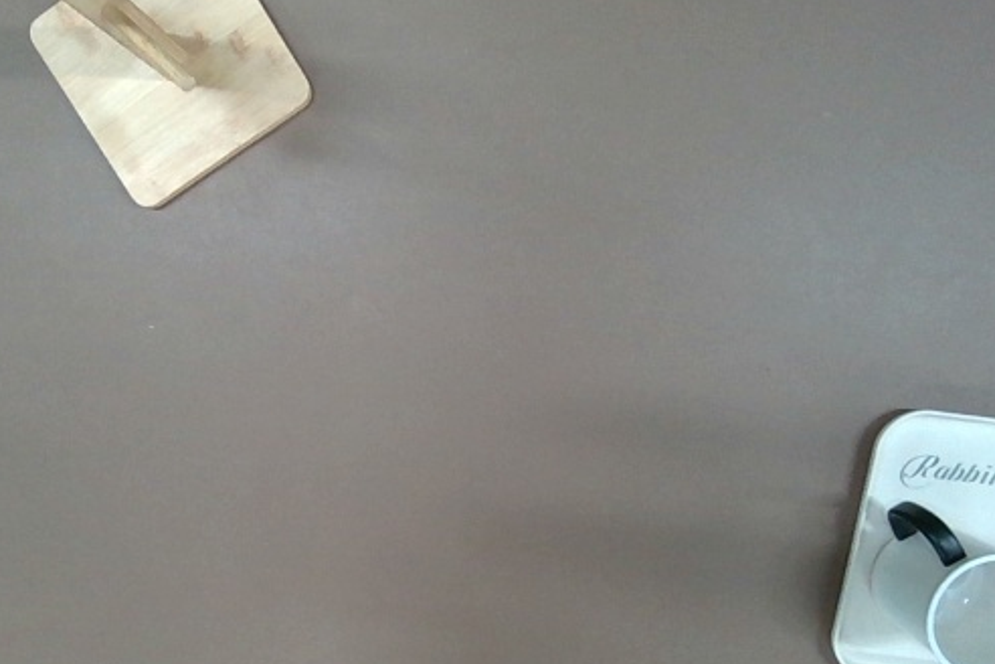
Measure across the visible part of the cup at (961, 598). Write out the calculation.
Real size ≈ 7.8 cm
Endpoints: (935, 655), (982, 554)
Size in pixels = √((982 - 935)² + (655 - 554)²) = 111 px
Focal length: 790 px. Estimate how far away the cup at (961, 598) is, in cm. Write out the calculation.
Depth = focal length × real size / size in pixels = 790 × 7.8 / 111 = 55.5 cm
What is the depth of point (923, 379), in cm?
59.6
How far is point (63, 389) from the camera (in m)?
0.637
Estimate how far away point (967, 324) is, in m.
0.587
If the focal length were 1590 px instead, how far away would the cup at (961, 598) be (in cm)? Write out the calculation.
Depth = focal length × real size / size in pixels = 1590 × 7.8 / 111 = 111.7 cm
